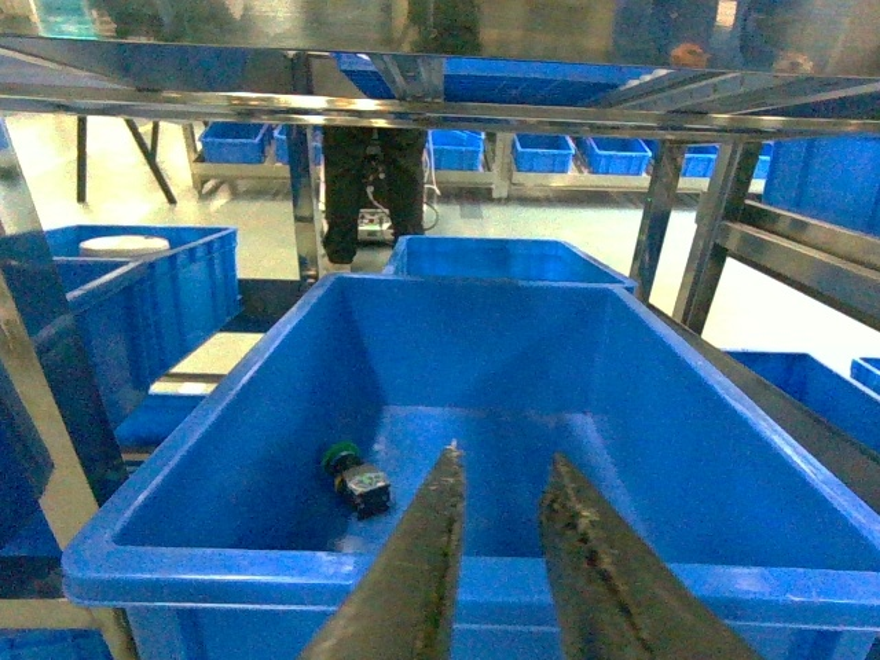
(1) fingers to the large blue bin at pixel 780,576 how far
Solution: I'd put it at 0.180 m.
